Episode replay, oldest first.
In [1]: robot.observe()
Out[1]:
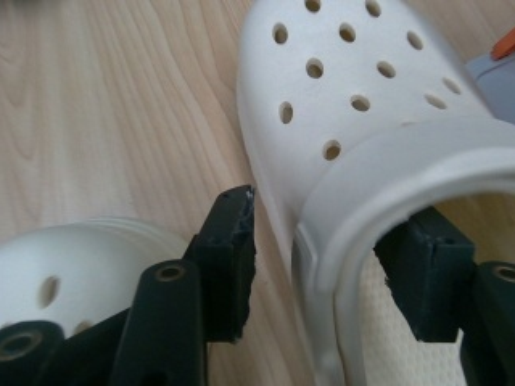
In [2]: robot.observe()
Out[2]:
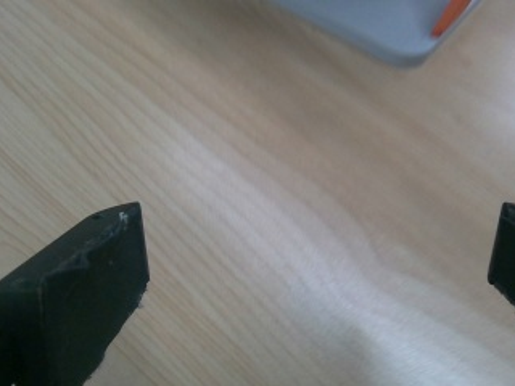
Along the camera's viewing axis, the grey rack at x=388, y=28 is 24 cm out.
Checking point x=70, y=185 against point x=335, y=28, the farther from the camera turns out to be point x=335, y=28.
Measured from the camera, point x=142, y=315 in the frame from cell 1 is 6 cm away.
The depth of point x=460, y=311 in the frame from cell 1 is 7 cm.
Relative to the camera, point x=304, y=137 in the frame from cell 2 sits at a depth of 21 cm.
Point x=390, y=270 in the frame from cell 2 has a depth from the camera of 17 cm.
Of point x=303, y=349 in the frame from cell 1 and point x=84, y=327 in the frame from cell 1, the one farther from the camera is point x=303, y=349 in the frame from cell 1.
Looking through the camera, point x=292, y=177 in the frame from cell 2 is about 19 cm away.
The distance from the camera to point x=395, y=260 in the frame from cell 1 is 8 cm.
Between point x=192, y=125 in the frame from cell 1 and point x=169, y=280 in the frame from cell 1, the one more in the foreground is point x=169, y=280 in the frame from cell 1.
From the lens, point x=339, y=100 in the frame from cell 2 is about 22 cm away.
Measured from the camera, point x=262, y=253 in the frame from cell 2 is 17 cm away.
